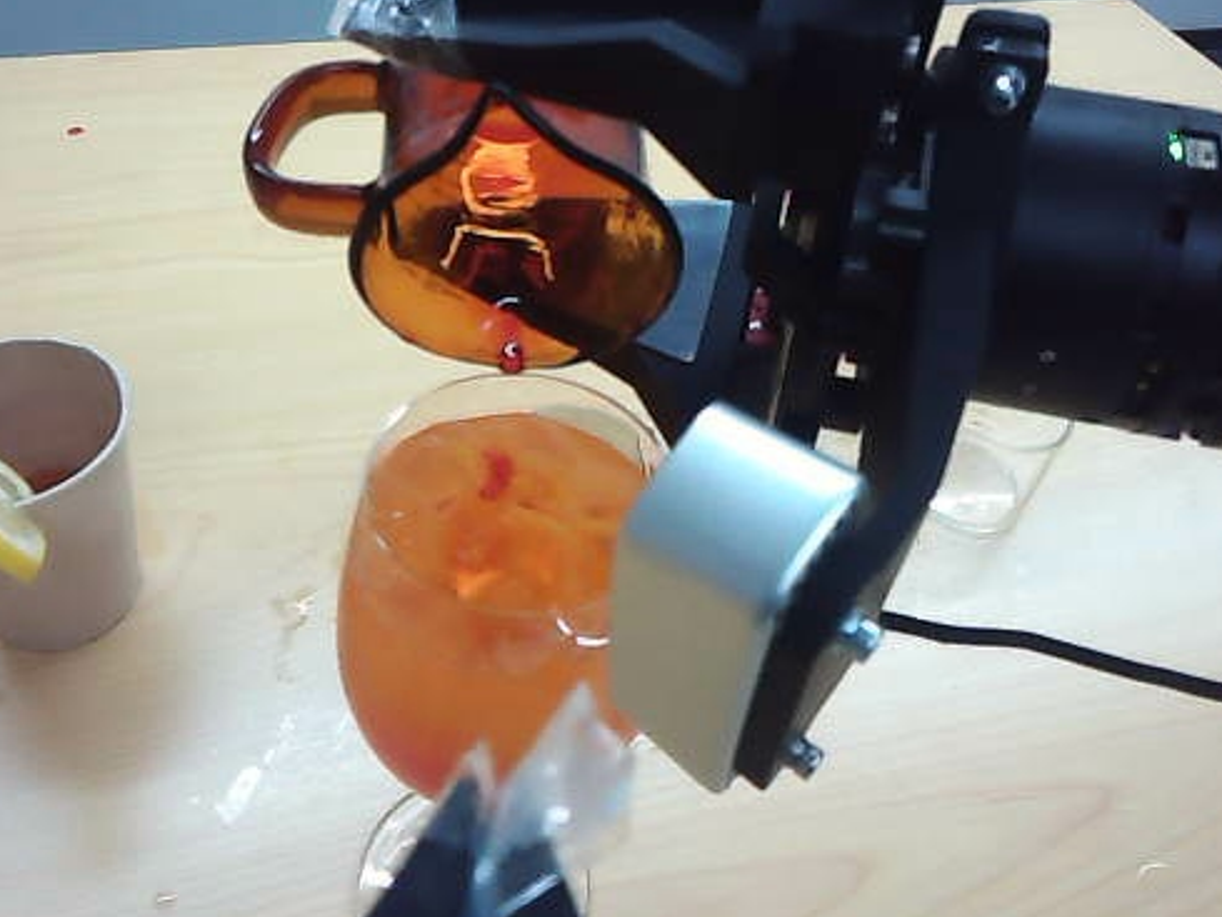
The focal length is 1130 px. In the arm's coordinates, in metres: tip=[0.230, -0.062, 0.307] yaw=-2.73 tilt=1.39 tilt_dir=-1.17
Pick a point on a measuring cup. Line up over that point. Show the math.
Measuring cup: at (506, 208)
Spot straight below the gripper: below the picture
Error right in the picture ≈ -0.008 m
Error up in the picture ≈ 0.132 m
Picture right, in the arm's axes = (cos(yaw), sin(yaw)) = (cos(-2.73), sin(-2.73)) = (-0.916, -0.400)
Picture up, in the arm's axes = (-sin(yaw), cos(yaw)) = (0.400, -0.916)
Move = error right · picture right + error up · picture up = -0.008 · (-0.916, -0.400) + 0.132 · (0.400, -0.916) = (0.060, -0.118) m
Target = tip + move = (0.230, -0.062) + (0.060, -0.118) = (0.290, -0.180) m
Distance to move = √(0.060² + (-0.118)²) = 0.132 m
Lined up already (within 0.02 m)? 0.132 ≥ 0.02, so no
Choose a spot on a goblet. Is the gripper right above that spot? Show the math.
Goblet: at (491, 598)
Spot straight below the gripper: below the picture
Error right in the picture ≈ -0.007 m
Error up in the picture ≈ 0.094 m
Picture right, in the arm's axes = (cos(yaw), sin(yaw)) = (cos(-2.73), sin(-2.73)) = (-0.916, -0.400)
Picture up, in the arm's axes = (-sin(yaw), cos(yaw)) = (0.400, -0.916)
Move = error right · picture right + error up · picture up = -0.007 · (-0.916, -0.400) + 0.094 · (0.400, -0.916) = (0.044, -0.083) m
Target = tip + move = (0.230, -0.062) + (0.044, -0.083) = (0.274, -0.145) m
Distance to move = √(0.044² + (-0.083)²) = 0.094 m
Lined up (within 0.02 m)? 0.094 ≥ 0.02, so no
